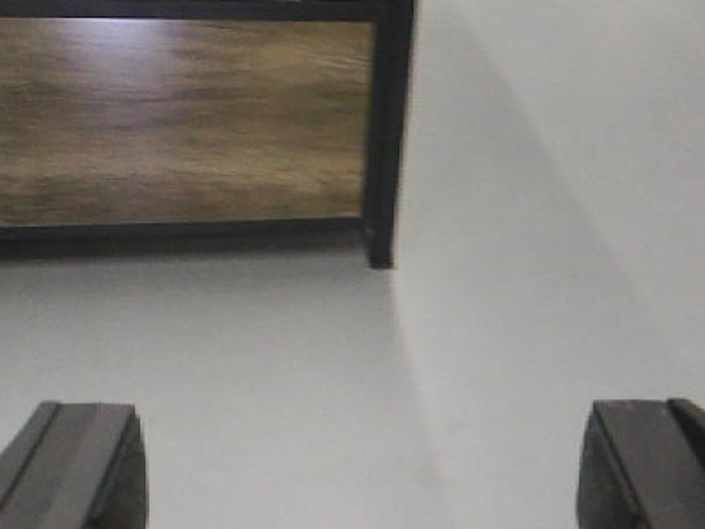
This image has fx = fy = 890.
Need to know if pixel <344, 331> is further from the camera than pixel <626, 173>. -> No.
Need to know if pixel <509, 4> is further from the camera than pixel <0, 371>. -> Yes.
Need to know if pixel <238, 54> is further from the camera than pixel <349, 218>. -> No.
